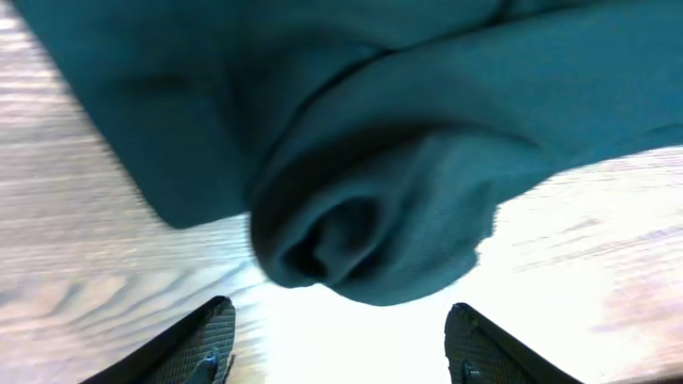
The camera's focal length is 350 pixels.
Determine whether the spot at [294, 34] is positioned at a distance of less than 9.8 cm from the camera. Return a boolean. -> False
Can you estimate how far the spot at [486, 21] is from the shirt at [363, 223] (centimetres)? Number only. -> 11.6
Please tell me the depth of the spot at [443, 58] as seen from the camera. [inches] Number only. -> 6.5
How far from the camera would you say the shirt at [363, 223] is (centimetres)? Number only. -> 18.9
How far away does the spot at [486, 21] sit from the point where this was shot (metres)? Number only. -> 0.162
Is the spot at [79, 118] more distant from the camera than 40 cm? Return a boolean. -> False
